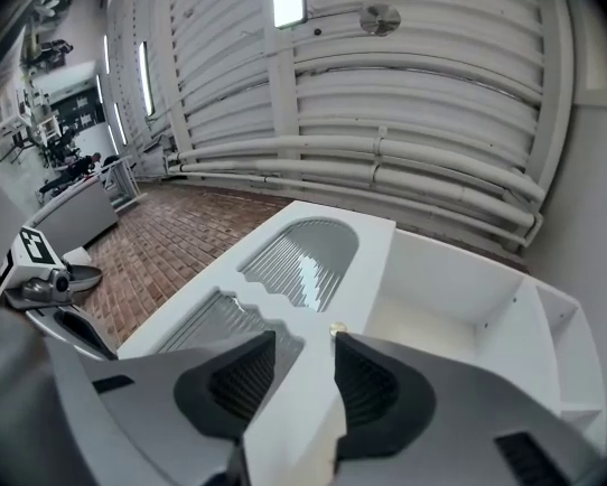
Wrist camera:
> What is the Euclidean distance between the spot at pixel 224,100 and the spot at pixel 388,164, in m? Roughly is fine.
1.90 metres
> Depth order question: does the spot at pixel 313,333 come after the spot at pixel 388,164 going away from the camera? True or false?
false
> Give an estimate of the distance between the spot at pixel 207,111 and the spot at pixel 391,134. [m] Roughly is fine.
2.17 metres
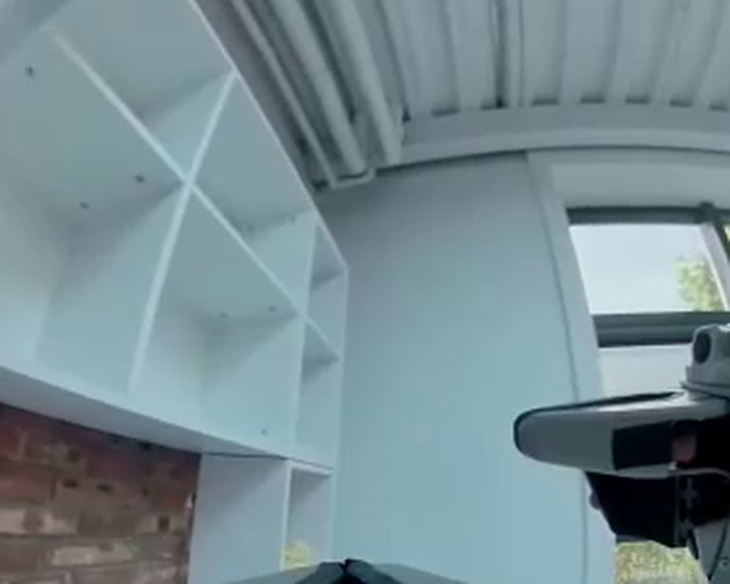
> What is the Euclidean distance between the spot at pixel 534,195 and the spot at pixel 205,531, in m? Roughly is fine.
1.76 metres
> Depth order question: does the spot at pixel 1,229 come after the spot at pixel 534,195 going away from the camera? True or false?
false
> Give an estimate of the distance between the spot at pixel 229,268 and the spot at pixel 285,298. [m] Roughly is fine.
0.14 metres
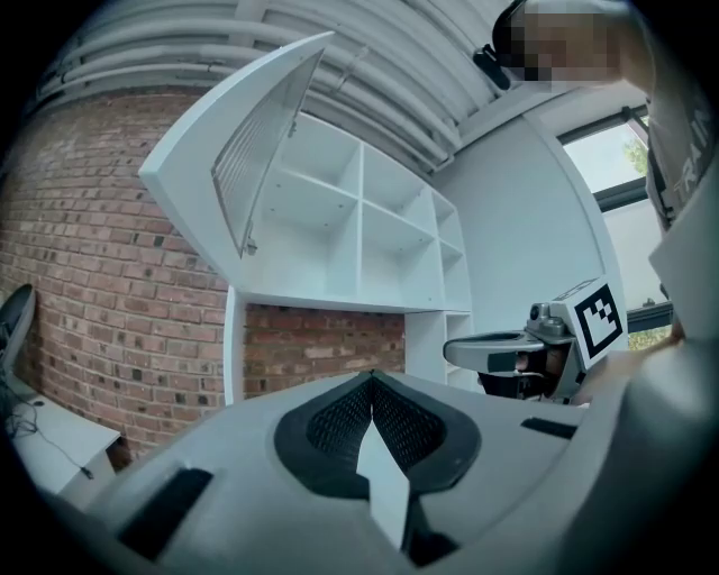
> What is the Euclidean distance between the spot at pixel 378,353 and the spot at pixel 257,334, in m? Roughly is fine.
0.55 metres
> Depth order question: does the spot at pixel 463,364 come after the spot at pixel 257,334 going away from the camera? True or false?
false
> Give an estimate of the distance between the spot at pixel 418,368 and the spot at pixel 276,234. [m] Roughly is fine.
0.82 metres
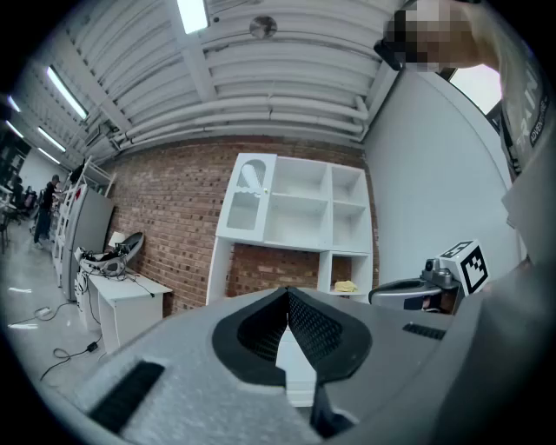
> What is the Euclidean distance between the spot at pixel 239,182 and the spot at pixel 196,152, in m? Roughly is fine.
1.11 metres
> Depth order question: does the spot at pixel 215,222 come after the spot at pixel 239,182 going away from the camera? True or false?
true
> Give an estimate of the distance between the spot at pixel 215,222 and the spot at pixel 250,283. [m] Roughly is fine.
0.62 metres
